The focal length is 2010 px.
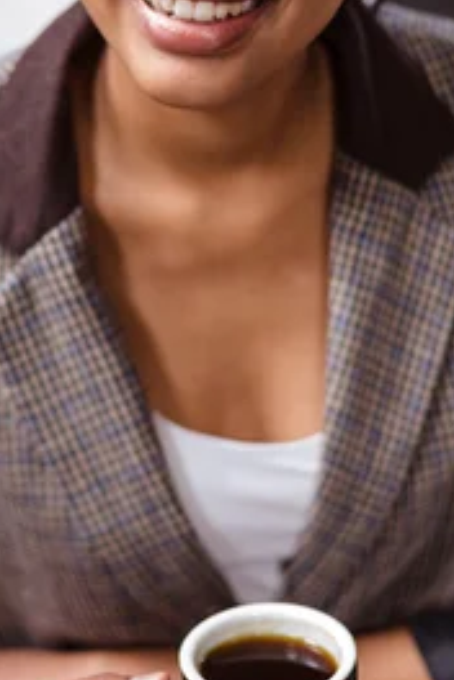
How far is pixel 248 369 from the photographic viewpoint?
4.47 ft

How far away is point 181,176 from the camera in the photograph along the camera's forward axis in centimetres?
132

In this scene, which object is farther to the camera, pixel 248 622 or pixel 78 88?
pixel 78 88

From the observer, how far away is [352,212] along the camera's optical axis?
1.34 m

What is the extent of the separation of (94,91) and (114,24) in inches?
7.6

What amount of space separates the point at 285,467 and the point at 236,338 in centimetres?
9

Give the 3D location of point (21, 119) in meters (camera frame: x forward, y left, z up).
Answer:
(1.29, 0.13, 0.14)

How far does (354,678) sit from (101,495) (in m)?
0.34

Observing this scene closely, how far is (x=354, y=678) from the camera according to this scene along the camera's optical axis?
1.00 m

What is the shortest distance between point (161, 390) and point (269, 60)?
0.28 meters

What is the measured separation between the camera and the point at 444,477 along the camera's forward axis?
1352 mm

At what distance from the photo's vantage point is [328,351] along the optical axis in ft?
4.33

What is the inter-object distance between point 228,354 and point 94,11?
0.94 ft

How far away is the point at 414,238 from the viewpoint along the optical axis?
4.40 ft

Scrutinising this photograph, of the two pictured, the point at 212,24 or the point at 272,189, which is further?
the point at 272,189

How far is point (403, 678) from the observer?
1259 mm

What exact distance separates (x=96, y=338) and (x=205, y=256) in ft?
0.36

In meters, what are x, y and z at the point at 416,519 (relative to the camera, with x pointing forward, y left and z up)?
(1.36, -0.13, -0.12)

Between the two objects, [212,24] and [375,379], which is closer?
[212,24]

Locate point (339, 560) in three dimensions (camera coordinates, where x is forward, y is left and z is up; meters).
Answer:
(1.34, -0.07, -0.14)

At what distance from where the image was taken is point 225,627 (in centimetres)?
102
